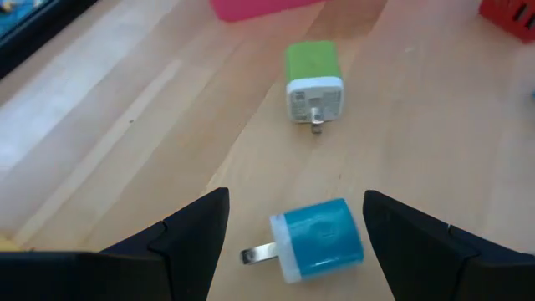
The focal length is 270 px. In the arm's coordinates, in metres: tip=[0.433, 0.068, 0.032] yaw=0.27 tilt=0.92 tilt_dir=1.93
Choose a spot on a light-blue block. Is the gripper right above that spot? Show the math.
Light-blue block: pixel (320, 242)
Where the gripper would land: (296, 209)
Gap right in the image ≈ 0.010 m
Gap up in the image ≈ -0.014 m
Image right, in the arm's axes = (cos(yaw), sin(yaw)) = (cos(0.27), sin(0.27)) = (0.964, 0.267)
Image up, in the arm's axes = (-sin(yaw), cos(yaw)) = (-0.267, 0.964)
Move = gap right · image right + gap up · image up = 0.010 · (0.964, 0.267) + (-0.014) · (-0.267, 0.964) = (0.013, -0.011) m
Target = tip + move = (0.433, 0.068) + (0.013, -0.011) = (0.446, 0.057) m
Length of the move = √(0.013² + (-0.011)²) = 0.017 m
Lined up (within 0.02 m)? 0.017 < 0.02, so yes
